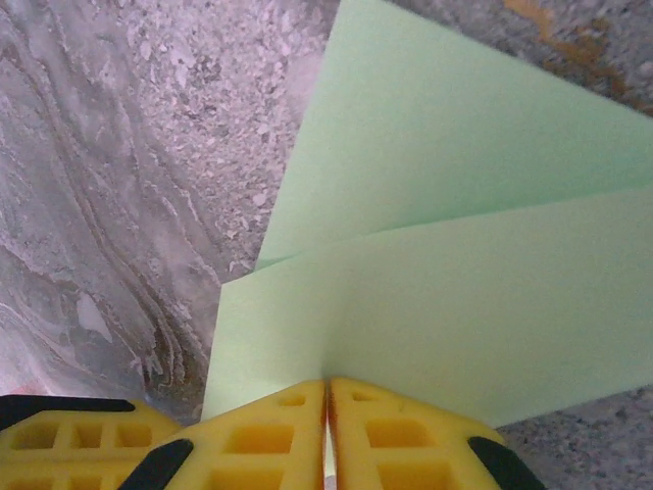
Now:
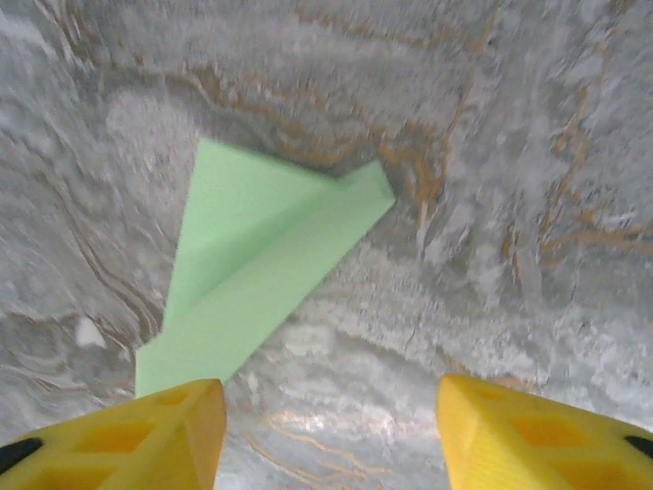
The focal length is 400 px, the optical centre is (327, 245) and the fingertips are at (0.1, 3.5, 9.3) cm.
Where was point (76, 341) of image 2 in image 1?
[78, 319]
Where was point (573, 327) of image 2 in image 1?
out of view
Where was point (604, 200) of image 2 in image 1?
out of view
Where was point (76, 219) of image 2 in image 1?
[67, 149]
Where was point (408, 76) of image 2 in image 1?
out of view
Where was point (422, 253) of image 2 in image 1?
out of view
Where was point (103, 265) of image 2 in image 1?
[106, 233]
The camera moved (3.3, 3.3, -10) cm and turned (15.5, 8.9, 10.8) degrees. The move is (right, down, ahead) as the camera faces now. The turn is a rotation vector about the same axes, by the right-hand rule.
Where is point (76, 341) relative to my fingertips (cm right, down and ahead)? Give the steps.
In image 1: (78, 319)
Lens distortion: small
Without the rotation = (78, 319) rotated by (-15.5, -8.9, -10.8) degrees = (-21, 525)
Disparity in y = 525 − 341 = 184 px
Pixels from centre = 525 − 245 = 280 px
Depth = (focal length × move down − pixels from centre × move ahead) ÷ disparity = (400 × 3.3 − 280 × (-10)) ÷ 184 = (1320 − (-2800)) ÷ 184 = 4120 ÷ 184 = 22.4 cm
Right of the camera ≈ -14.3 cm
Down from the camera ≈ 5.4 cm
Offset = (right, down, depth) − fingertips = (-14.3, 5.4, 22.4) − (0.1, 3.5, 9.3) = (-14.4, 1.9, 13.1) cm
Is that point where the fingertips would close? no
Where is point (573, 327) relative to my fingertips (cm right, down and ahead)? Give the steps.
In image 1: out of view, so can't triangulate
Estimated depth ≈ 13.9 cm
Right of the camera ≈ 8.7 cm
Down from the camera ≈ 2.9 cm
Offset = (right, down, depth) − fingertips = (8.7, 2.9, 13.9) − (0.1, 3.5, 9.3) = (8.6, -0.6, 4.6) cm
Is that point where the fingertips would close? no
